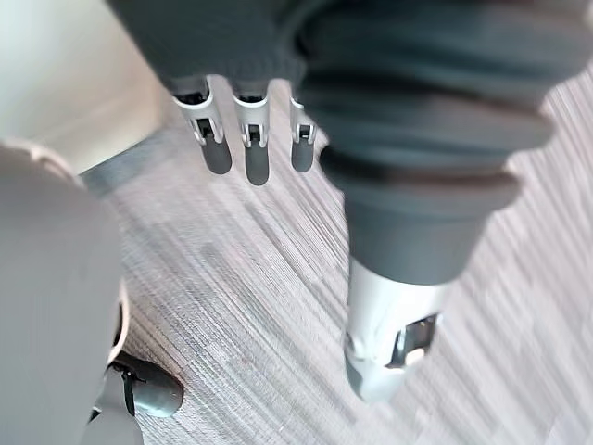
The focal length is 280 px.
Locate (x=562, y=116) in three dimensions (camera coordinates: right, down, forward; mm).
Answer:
(902, -394, 964)

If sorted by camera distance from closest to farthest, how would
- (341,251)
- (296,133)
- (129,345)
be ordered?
(296,133)
(129,345)
(341,251)

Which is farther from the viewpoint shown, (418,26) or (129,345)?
(129,345)

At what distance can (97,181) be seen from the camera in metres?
0.468

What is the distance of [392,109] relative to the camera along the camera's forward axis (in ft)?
0.139

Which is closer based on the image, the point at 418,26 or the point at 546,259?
the point at 418,26

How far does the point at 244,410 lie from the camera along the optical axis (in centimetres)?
52.1

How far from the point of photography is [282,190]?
579mm

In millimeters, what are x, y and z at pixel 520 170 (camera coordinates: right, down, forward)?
(656, -181, 846)

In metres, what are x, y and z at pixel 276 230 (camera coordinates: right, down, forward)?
(-0.055, 0.001, 0.568)

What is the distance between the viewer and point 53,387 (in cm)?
7.2

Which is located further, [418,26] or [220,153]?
[220,153]

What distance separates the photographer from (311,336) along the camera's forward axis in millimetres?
574

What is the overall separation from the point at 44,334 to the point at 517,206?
3.378 feet

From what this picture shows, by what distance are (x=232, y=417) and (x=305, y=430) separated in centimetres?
15.0

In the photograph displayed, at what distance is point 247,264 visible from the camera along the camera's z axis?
0.543 m

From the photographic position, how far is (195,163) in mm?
524

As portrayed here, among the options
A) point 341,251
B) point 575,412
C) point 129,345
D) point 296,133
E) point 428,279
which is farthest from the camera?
point 575,412

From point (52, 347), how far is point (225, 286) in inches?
18.35

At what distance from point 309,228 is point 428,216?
54.3 cm

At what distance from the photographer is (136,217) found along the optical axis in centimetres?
48.5

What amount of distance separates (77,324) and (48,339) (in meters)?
0.010

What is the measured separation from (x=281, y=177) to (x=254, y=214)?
0.320 feet
